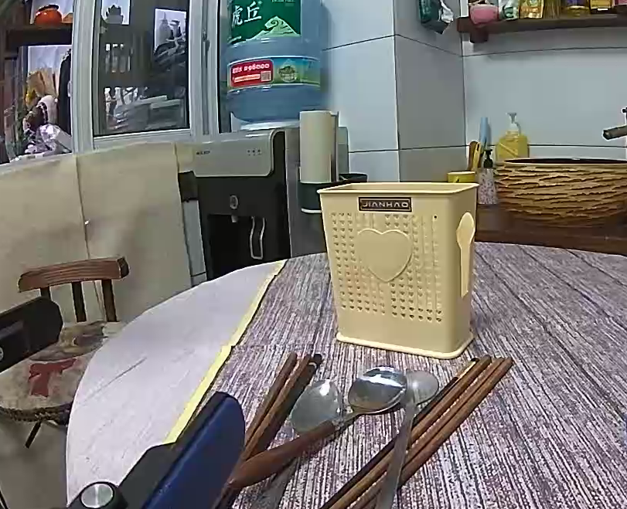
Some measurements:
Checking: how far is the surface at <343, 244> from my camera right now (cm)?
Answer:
45.0 centimetres
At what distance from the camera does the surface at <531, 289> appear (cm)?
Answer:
56.7 centimetres
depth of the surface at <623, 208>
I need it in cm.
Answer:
86.7 centimetres
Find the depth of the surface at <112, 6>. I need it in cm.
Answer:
109.6 centimetres
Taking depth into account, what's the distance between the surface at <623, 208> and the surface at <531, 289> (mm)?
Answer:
509 millimetres
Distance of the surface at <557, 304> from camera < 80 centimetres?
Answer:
yes
